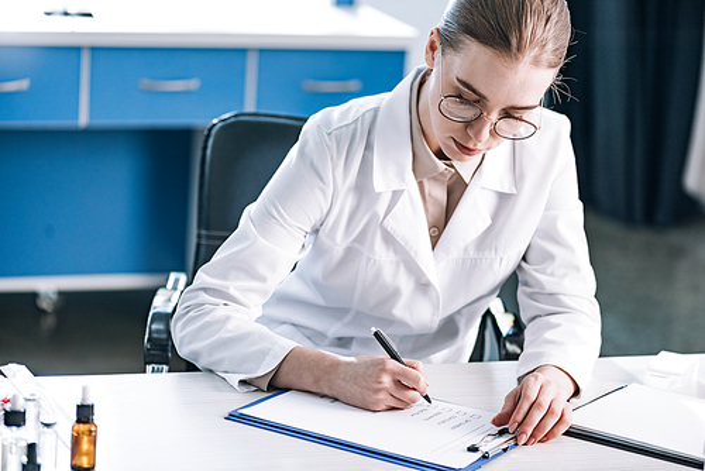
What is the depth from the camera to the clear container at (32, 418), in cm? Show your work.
Opposite edges: (32, 393), (35, 442)
Physical size across the line of sight ≈ 6.2 cm
Apparent size = √((35 - 32)² + (442 - 393)²) = 49 px
Focal length ≈ 1650 px
Depth = focal length · physical size / apparent size = 1650 · 6.2 / 49 = 208.8 cm
